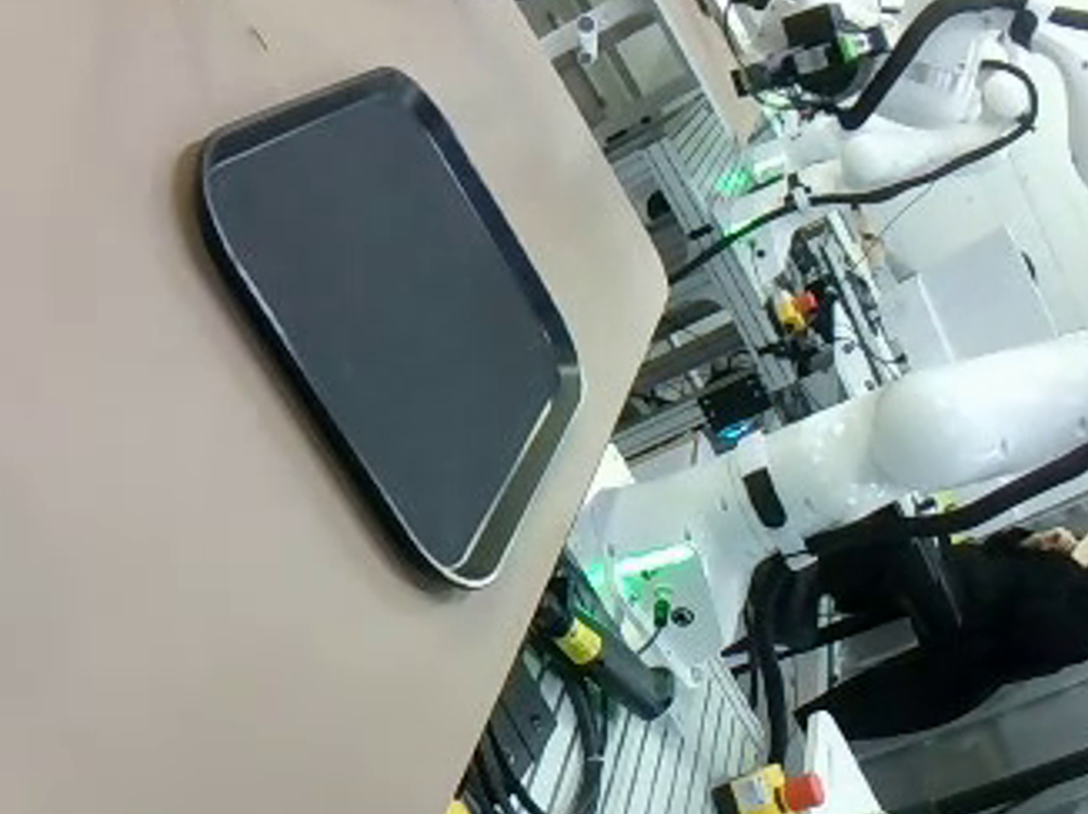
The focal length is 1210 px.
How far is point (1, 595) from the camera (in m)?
0.36
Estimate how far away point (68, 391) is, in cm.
41.5
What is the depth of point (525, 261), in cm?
83.5
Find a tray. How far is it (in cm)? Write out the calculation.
Pixel: (365, 245)
Opposite edges: (278, 107), (525, 503)
Span in pixels = sqrt((525 - 278)^2 + (503 - 107)^2) = 467 px
Physical span: about 26.3 cm
Depth = focal length * physical span / span in pixels = 1210 * 26.3 / 467 = 68.1 cm
